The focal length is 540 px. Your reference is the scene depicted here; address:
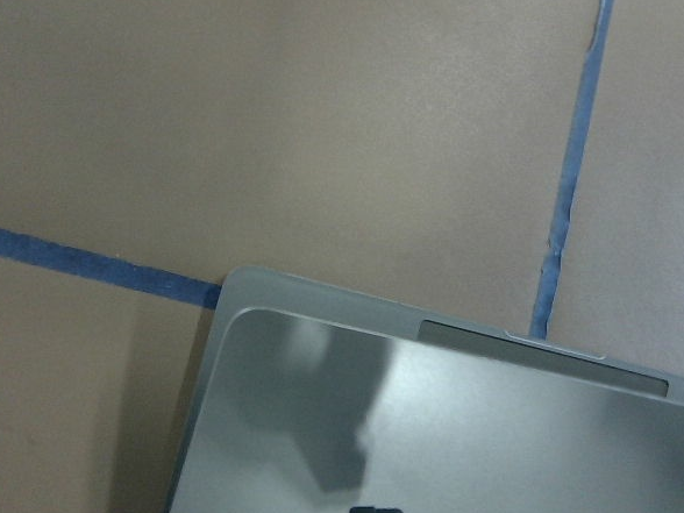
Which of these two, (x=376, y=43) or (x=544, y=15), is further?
(x=544, y=15)

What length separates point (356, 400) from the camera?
0.224 m

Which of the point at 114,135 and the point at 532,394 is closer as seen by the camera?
the point at 114,135

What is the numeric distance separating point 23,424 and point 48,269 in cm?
5.7

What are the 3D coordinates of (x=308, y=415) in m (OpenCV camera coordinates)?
(-0.013, 0.064, 0.218)

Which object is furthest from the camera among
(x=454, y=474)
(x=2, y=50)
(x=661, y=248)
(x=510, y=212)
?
(x=661, y=248)

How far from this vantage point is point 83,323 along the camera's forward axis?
20.5 cm

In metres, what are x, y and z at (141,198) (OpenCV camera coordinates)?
(-0.079, -0.023, 0.211)

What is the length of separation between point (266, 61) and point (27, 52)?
0.297ft

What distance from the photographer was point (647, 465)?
26.2 cm

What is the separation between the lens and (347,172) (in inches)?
9.23

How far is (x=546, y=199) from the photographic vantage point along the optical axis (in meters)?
0.261

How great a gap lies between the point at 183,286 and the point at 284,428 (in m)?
0.069

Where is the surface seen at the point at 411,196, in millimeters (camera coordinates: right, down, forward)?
(31, -27, 242)

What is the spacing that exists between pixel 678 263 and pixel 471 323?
128mm

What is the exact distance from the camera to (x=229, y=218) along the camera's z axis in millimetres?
220

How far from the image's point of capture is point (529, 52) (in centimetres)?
26.0

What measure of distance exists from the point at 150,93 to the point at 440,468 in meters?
0.196

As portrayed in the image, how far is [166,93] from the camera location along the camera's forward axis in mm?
215

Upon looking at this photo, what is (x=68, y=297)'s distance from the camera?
203 mm

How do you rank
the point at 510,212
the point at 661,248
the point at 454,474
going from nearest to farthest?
the point at 454,474 → the point at 510,212 → the point at 661,248

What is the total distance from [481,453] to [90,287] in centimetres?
17.7

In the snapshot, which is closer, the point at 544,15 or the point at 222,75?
the point at 222,75
